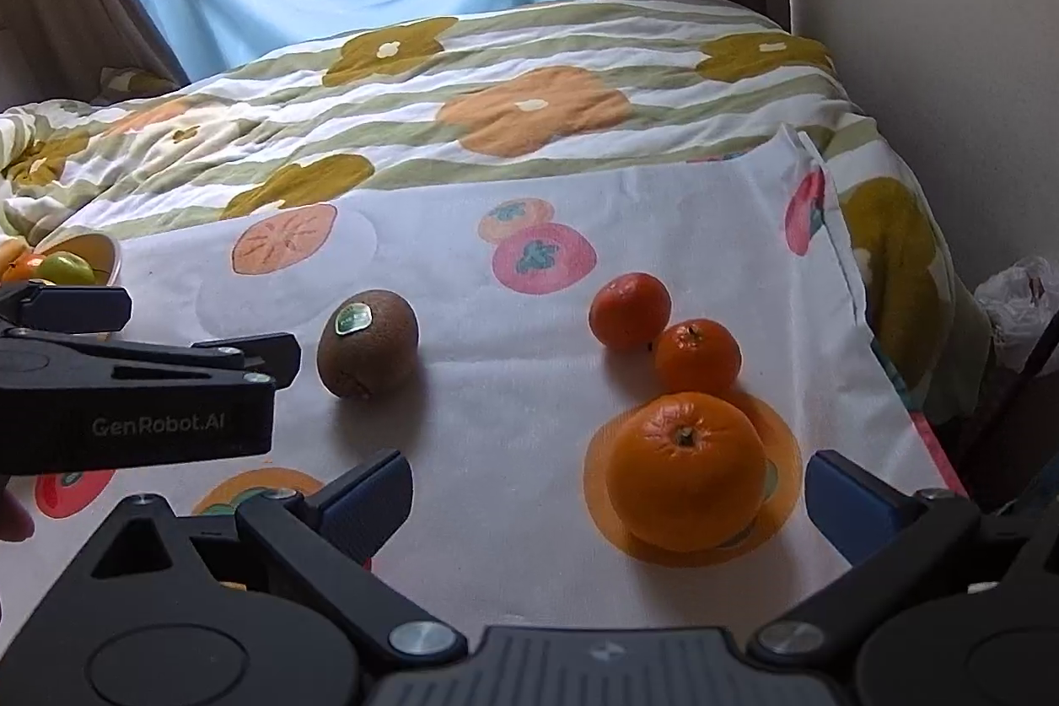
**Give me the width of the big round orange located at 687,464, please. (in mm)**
57 mm

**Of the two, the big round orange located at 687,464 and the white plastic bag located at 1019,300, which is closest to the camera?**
the big round orange

